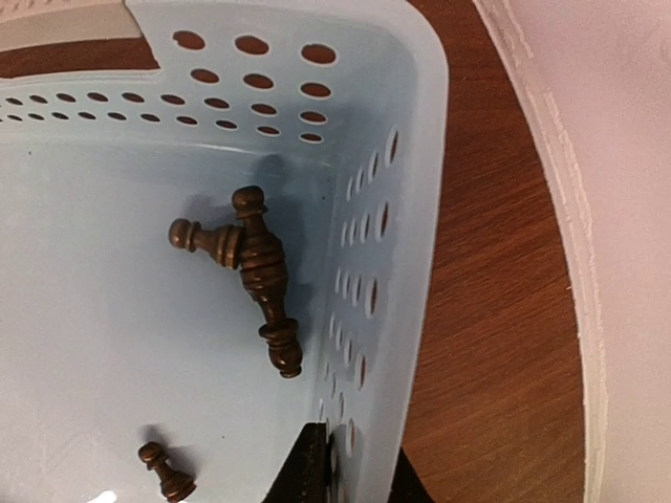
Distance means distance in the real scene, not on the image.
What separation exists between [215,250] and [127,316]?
0.166 feet

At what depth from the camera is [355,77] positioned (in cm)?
8.1

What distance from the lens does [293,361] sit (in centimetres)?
12.9

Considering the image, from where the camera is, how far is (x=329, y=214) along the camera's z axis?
0.458 ft

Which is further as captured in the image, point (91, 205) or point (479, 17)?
point (479, 17)

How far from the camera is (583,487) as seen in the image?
19.5 centimetres

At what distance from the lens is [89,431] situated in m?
0.120

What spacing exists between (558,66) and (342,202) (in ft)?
0.717

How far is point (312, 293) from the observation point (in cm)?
13.8

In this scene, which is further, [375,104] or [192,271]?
[192,271]

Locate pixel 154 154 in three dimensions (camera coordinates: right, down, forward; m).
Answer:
(-0.076, -0.038, 0.129)

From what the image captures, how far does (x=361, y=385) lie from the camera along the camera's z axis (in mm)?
69

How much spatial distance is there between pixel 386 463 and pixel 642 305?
0.249 meters

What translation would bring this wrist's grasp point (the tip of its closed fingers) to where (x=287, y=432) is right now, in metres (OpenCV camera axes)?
(-0.024, 0.022, 0.042)

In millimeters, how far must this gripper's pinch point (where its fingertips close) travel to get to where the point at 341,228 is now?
66

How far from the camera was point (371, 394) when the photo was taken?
6.1cm

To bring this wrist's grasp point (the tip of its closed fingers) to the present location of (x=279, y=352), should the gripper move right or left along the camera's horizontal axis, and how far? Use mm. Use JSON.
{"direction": "left", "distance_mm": 24}

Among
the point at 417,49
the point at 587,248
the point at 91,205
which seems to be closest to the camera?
the point at 417,49

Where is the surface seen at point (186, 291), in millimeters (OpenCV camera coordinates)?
(-60, 17, 130)

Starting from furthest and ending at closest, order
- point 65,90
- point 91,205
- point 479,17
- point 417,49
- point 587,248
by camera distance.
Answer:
point 587,248, point 479,17, point 91,205, point 65,90, point 417,49

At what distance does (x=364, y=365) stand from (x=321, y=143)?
0.081m

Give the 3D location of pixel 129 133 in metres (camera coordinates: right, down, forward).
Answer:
(-0.086, -0.047, 0.123)

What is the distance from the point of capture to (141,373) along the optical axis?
125mm

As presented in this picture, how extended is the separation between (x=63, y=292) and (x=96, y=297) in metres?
0.019

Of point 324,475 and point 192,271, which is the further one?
point 192,271

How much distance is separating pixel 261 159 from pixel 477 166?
0.111 m

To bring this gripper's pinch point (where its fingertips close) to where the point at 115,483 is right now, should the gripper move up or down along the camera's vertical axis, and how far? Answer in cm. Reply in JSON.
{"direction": "down", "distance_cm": 5.7}
